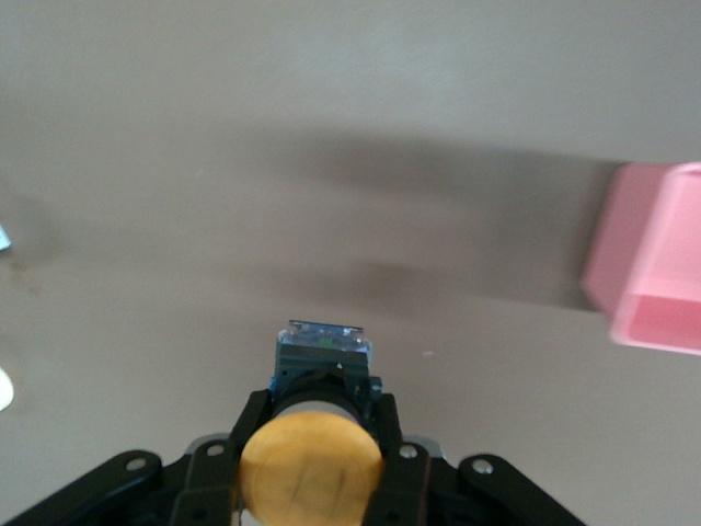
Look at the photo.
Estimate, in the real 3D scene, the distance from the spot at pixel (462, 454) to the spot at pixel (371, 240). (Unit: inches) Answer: 8.4 inches
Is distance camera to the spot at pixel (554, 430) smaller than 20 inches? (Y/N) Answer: Y
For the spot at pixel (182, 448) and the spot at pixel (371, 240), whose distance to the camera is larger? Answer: the spot at pixel (182, 448)
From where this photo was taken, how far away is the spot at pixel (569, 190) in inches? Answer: 11.6 inches
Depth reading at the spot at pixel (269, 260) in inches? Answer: 13.1 inches
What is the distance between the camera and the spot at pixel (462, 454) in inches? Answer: 14.9 inches
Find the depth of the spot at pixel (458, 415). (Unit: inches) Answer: 14.4 inches
